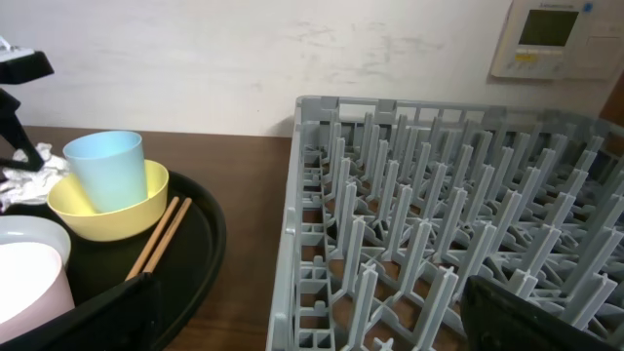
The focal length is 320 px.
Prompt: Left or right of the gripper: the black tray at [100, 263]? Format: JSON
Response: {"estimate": "left"}

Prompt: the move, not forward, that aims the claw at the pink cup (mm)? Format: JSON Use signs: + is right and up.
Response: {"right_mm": -162, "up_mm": -77}

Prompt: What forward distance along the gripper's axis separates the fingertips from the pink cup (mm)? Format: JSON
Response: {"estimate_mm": 62}

